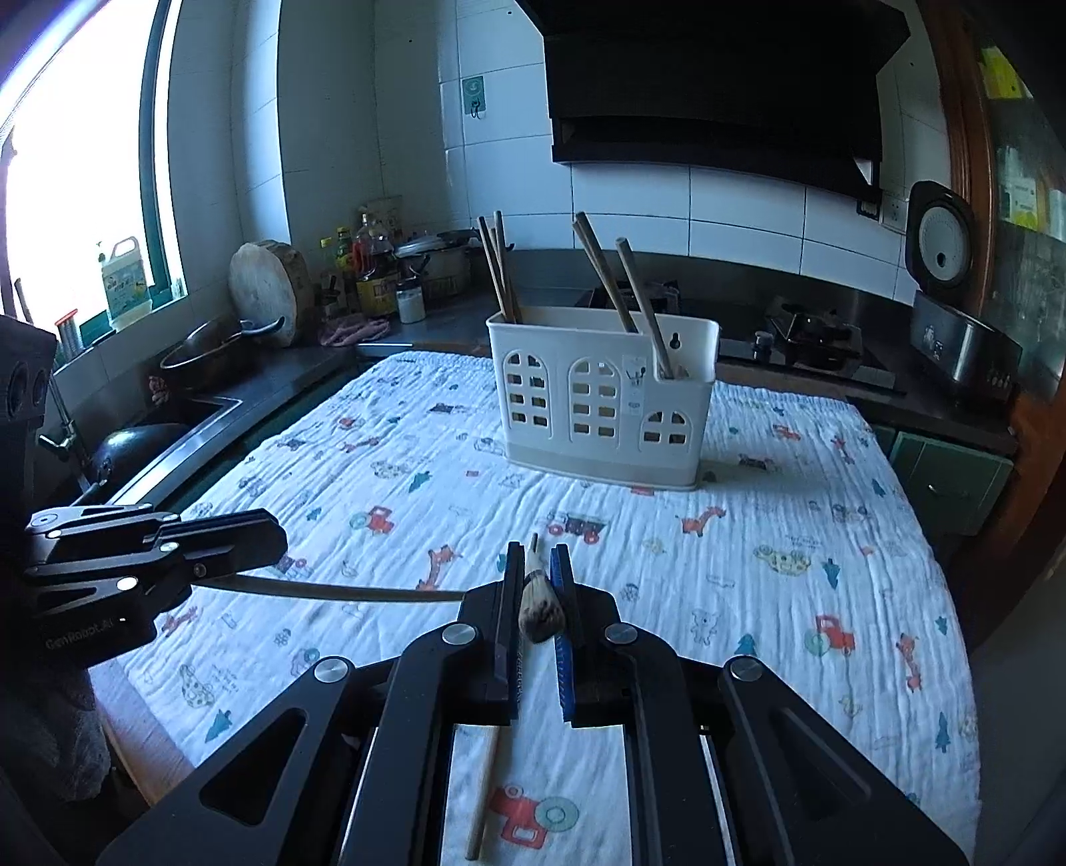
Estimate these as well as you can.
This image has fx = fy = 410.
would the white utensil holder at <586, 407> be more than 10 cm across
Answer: Yep
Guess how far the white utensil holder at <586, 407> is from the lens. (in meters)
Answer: 0.343
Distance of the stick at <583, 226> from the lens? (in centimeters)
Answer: 25.6
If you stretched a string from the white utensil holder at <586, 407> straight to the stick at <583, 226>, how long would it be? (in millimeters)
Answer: 149
